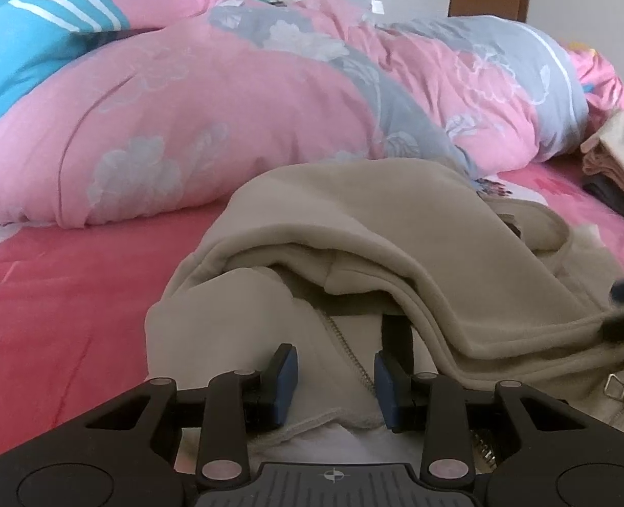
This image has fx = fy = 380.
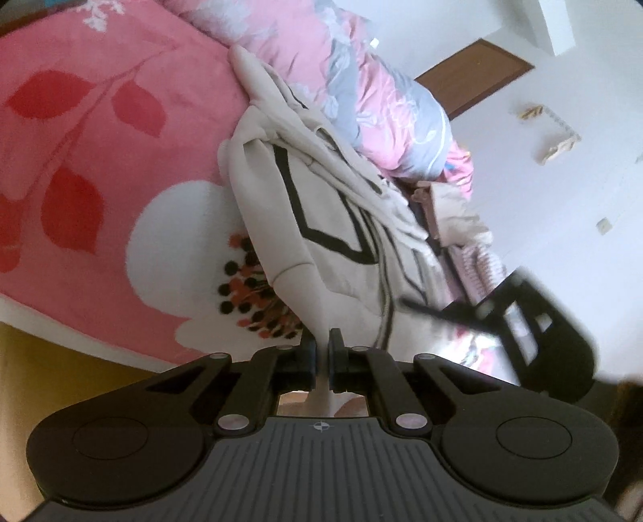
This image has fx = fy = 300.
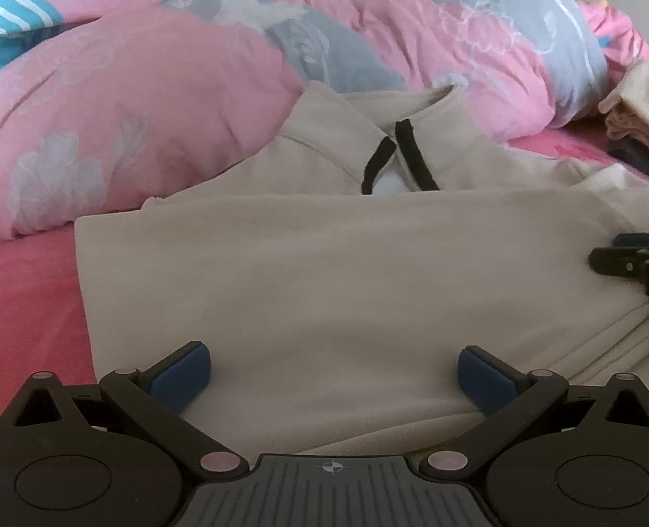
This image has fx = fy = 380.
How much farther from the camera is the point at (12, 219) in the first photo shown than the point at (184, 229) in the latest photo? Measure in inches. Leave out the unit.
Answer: 4.1
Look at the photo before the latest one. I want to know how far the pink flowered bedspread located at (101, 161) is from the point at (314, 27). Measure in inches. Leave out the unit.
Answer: 20.1
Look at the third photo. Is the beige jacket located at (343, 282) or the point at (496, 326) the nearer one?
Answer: point at (496, 326)
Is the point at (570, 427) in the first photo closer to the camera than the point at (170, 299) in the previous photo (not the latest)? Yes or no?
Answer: Yes.
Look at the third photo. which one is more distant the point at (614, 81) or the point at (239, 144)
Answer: point at (614, 81)
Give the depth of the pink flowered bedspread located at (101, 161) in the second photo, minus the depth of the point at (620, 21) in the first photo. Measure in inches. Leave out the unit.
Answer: -36.6
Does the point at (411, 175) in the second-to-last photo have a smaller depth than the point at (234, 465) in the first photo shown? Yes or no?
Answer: No.
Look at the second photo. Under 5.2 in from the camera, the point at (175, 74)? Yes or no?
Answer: No.
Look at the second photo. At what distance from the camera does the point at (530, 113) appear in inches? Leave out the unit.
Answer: 63.3
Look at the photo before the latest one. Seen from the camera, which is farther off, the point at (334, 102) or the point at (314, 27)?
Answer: point at (334, 102)
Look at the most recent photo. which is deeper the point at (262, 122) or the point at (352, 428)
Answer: point at (262, 122)
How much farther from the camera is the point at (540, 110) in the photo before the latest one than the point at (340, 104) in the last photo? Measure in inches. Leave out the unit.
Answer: 50.0
